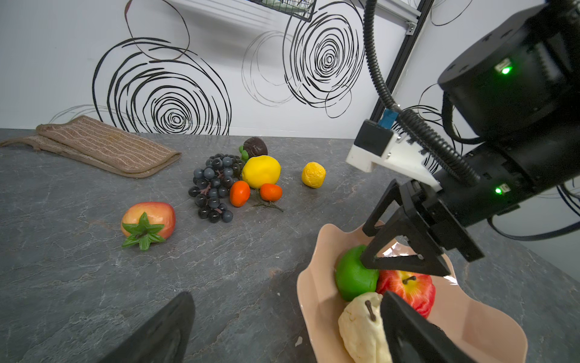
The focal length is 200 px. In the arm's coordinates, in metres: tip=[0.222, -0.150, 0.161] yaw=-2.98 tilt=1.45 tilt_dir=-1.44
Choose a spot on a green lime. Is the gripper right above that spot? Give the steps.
Green lime: at (352, 276)
Where the gripper would land: below the picture
Gap right in the picture ≈ 0.109 m
Gap up in the picture ≈ 0.096 m
Picture right, in the arm's axes = (cos(yaw), sin(yaw)) = (cos(-2.98), sin(-2.98)) = (-0.987, -0.161)
Picture up, in the arm's axes = (-sin(yaw), cos(yaw)) = (0.161, -0.987)
Move = gap right * picture right + gap up * picture up = 0.109 * (-0.987, -0.161) + 0.096 * (0.161, -0.987) = (-0.092, -0.112) m
New position = tip + move = (0.222, -0.150) + (-0.092, -0.112) = (0.130, -0.262) m
Length of the move = sqrt((-0.092)^2 + (-0.112)^2) = 0.145 m
Lined up (within 0.02 m)? 0.145 >= 0.02, so no
